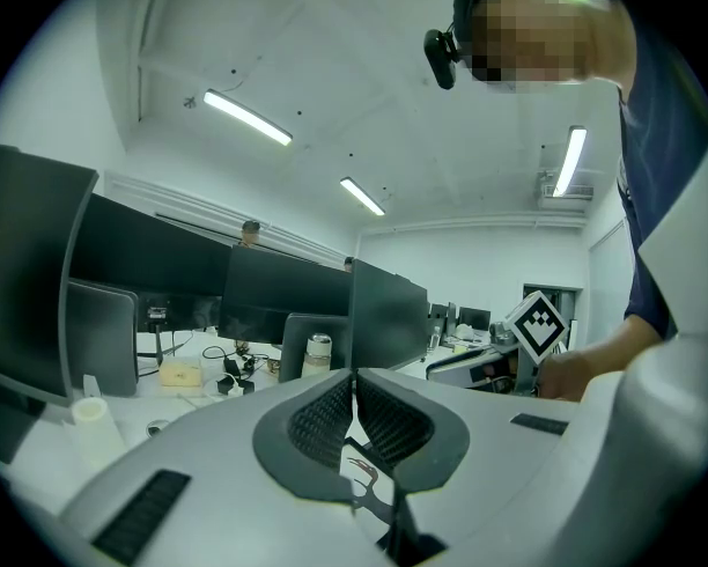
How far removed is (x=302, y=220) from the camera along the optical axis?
3.424 metres

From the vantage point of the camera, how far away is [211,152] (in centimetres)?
190.7

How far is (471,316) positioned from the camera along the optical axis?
108.00 inches

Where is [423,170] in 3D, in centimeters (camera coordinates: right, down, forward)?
(123.5, -198.7, 266.1)

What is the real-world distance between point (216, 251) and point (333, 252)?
137.41 inches

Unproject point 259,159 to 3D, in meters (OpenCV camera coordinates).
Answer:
(-1.731, -2.316, 2.599)

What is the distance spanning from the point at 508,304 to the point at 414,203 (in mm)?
2805

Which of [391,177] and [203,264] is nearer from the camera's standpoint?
[203,264]

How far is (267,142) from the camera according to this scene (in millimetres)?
2276

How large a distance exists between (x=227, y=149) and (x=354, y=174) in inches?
90.70

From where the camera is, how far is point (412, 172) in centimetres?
277.4

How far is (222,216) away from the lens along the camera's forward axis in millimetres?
2294

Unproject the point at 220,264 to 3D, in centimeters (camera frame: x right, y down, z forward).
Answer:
(-54.0, -7.9, 60.2)

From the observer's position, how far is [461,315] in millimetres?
2564

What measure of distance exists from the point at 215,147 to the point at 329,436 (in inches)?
144.74

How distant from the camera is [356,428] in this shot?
14.83 inches

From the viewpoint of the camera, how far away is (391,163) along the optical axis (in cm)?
265.9

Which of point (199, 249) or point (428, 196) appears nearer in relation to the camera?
point (199, 249)

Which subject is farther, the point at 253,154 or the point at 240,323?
the point at 253,154

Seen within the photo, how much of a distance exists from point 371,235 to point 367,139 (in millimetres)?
2533

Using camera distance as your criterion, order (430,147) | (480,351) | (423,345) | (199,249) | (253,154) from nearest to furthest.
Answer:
(480,351)
(199,249)
(423,345)
(430,147)
(253,154)

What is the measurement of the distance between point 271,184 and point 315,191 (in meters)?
1.017

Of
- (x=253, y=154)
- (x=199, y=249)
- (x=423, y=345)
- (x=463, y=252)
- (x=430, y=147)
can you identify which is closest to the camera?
(x=199, y=249)
